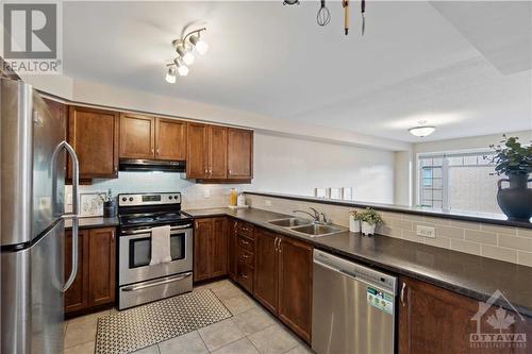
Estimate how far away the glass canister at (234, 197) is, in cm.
403.1
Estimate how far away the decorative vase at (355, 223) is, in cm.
227.2
